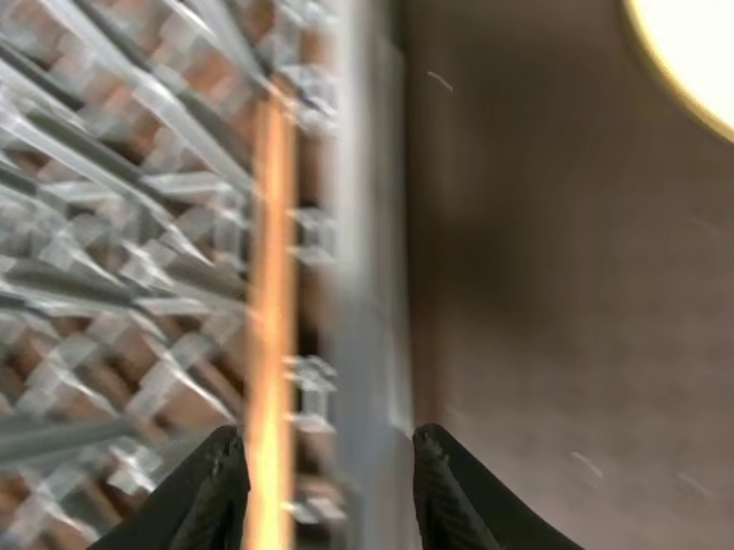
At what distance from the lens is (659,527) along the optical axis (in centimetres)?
18.7

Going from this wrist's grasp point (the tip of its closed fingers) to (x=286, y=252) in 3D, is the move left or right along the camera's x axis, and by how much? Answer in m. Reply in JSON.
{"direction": "left", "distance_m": 0.024}

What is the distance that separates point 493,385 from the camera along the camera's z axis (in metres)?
0.201

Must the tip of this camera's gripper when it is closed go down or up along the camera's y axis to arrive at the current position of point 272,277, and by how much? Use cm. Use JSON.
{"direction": "up", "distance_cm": 3.3}

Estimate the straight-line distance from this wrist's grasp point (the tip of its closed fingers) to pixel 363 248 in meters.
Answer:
0.072

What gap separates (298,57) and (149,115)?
7.9cm

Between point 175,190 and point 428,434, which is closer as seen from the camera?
point 428,434

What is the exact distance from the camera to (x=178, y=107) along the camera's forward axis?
0.463ft

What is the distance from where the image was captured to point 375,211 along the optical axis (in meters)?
0.163

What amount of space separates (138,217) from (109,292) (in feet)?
0.147

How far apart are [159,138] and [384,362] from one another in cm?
15.6

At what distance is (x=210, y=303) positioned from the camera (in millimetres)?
209

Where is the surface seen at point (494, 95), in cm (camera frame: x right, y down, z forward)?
(5.5, -7.8, 22.2)

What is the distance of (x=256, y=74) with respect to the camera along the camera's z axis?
0.223 meters

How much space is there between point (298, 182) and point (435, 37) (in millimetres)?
92

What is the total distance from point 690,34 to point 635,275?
101 millimetres

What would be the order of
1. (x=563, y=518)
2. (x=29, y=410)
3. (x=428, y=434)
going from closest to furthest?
(x=428, y=434) < (x=563, y=518) < (x=29, y=410)

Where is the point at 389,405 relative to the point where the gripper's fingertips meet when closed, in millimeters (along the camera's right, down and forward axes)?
(17, 9, 70)

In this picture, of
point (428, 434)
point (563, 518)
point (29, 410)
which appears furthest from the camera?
point (29, 410)

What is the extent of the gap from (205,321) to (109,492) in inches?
3.39

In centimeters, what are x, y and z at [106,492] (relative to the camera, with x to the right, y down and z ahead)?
(-11.4, 9.5, 20.5)

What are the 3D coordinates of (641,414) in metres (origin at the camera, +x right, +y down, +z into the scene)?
(0.102, 0.052, 0.194)

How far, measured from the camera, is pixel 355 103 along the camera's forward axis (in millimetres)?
160

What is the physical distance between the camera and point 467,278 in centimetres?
20.9

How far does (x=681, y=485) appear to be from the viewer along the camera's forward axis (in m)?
0.188

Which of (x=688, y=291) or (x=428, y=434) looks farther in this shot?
(x=688, y=291)
